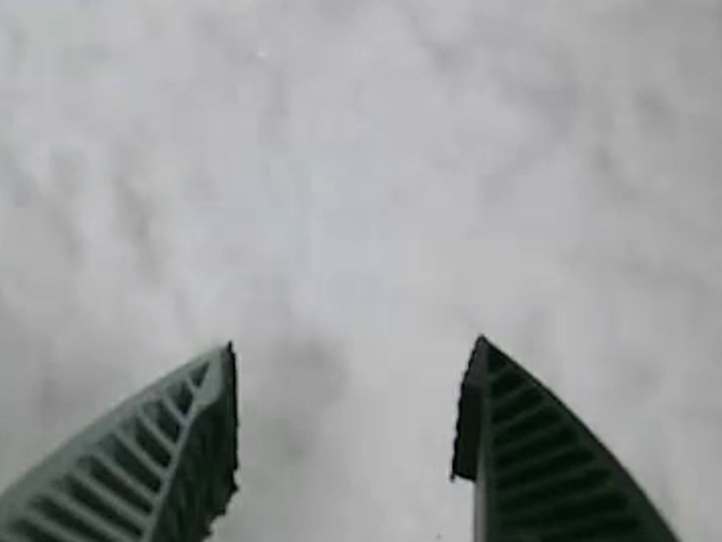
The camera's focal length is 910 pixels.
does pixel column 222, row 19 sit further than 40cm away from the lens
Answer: No.
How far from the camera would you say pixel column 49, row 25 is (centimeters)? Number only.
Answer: 19.7
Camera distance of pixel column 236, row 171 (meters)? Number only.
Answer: 0.181
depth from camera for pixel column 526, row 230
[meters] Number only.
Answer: 0.168
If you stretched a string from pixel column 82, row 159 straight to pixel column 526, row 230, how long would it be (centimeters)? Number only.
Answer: 9.2
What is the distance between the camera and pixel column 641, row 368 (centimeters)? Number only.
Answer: 16.0
